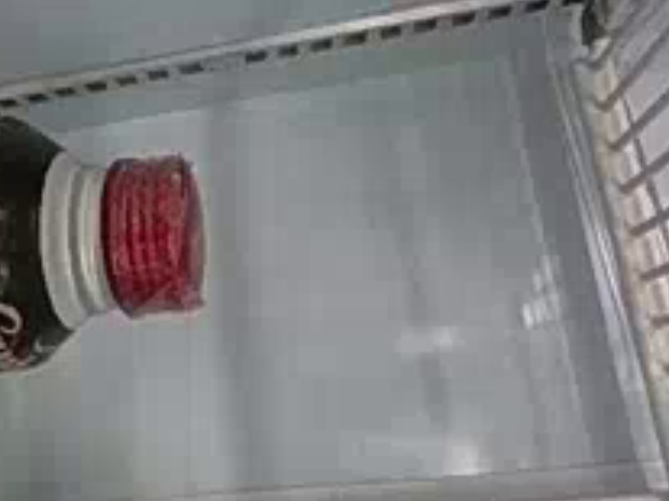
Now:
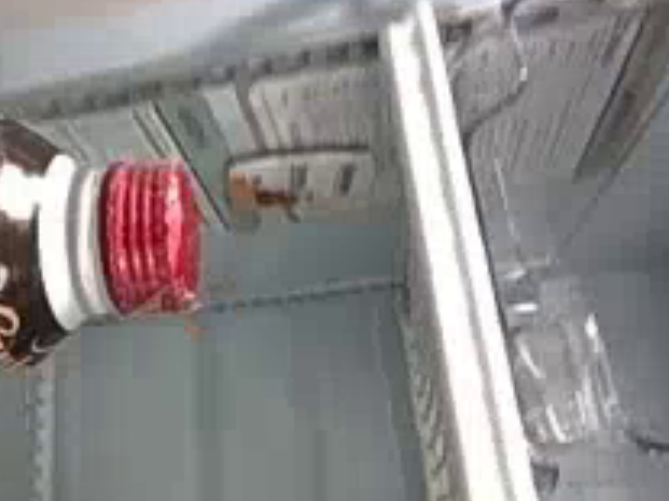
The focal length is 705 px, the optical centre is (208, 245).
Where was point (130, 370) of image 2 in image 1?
hidden
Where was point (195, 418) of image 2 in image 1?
[211, 255]
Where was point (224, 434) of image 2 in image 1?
[262, 278]
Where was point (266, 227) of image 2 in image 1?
out of view
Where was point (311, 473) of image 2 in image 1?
[418, 335]
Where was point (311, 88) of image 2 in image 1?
out of view
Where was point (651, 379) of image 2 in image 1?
out of view
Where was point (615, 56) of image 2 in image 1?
out of view
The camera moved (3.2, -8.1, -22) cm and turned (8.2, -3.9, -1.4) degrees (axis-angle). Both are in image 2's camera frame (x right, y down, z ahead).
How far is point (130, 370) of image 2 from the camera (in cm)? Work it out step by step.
Match in image 1: hidden, so can't triangulate
Depth by eye ≈ 55.0 cm
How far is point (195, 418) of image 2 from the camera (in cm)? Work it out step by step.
Match in image 1: (211, 255)
Lens distortion: small
Corrected for the turn = (211, 255) rotated by (-8.2, 3.9, 1.4) degrees = (258, 358)
Parallax in x = 258 − 195 = 63 px
Pixels from centre = 258 − 208 = 50 px
Depth = (focal length × move right − pixels from centre × move ahead) / parallax = (705 × 3.2 − 50 × (-22)) / 63 = (2256 − (-1100)) / 63 = 3356 / 63 = 53.3 cm
